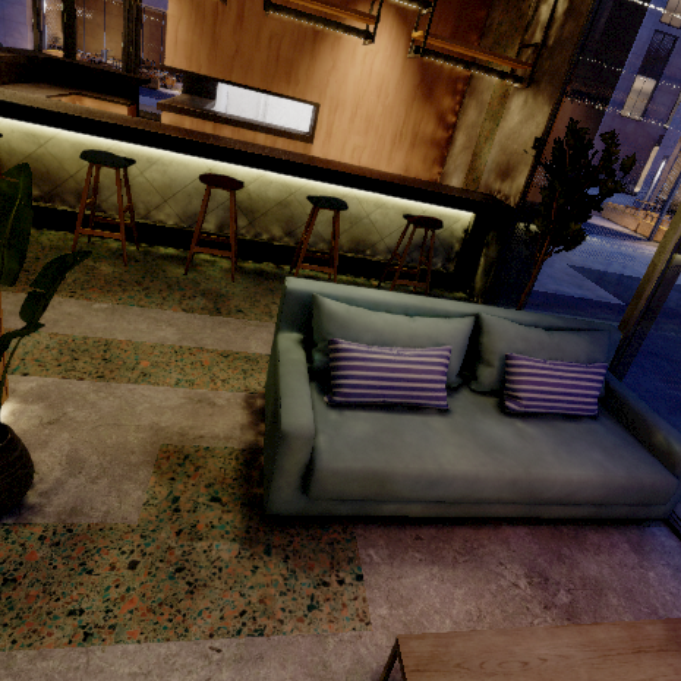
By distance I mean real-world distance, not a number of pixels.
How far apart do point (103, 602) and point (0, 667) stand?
32 cm

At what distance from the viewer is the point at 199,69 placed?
5860mm

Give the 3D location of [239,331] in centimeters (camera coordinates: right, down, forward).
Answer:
(-80, -9, 382)

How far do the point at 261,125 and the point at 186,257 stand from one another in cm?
254

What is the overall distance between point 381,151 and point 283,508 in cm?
572

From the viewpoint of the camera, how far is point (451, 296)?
5510mm

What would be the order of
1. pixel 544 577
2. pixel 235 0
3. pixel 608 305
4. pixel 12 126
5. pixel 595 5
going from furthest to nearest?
pixel 608 305 → pixel 235 0 → pixel 12 126 → pixel 595 5 → pixel 544 577

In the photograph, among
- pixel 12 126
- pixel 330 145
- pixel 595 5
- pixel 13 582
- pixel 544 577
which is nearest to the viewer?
pixel 13 582

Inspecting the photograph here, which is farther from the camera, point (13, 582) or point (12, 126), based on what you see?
point (12, 126)

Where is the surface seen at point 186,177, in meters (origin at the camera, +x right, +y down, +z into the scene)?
(-1.55, -1.67, 4.76)

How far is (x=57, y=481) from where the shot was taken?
2343 mm

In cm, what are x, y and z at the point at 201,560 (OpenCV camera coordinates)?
(-58, 93, 214)

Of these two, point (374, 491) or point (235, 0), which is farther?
point (235, 0)

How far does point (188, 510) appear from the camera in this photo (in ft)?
7.67

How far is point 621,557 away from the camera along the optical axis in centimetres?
259

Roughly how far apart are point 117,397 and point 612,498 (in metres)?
2.83

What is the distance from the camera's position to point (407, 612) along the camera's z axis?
2110mm

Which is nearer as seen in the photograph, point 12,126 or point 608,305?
point 12,126

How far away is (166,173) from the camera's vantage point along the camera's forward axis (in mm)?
4717

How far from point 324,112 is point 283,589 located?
5.95 meters

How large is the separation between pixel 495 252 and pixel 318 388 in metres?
3.42

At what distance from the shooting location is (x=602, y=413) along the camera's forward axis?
296 centimetres

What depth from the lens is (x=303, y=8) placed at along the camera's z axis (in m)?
5.62
